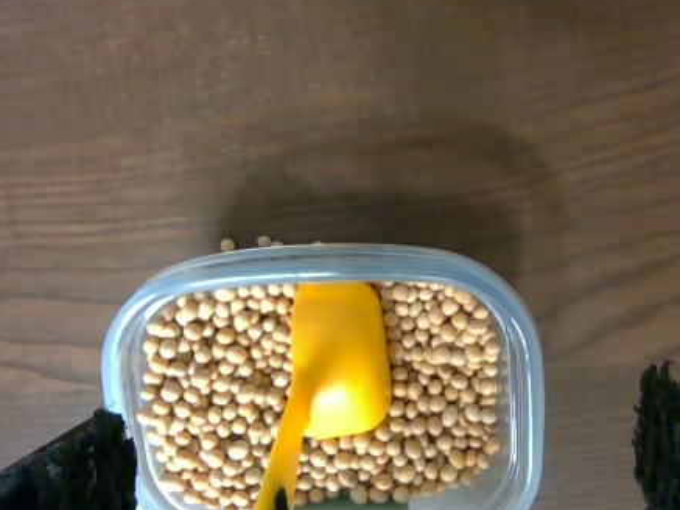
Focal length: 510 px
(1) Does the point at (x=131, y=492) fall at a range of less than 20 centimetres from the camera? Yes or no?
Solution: Yes.
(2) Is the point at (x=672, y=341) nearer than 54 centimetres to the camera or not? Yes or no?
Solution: Yes.
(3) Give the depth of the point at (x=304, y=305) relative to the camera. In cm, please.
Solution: Its depth is about 18.9 centimetres.
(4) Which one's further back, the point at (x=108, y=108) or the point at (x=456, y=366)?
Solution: I think the point at (x=108, y=108).
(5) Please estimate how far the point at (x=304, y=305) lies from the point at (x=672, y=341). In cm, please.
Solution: Close to 18.0 centimetres.
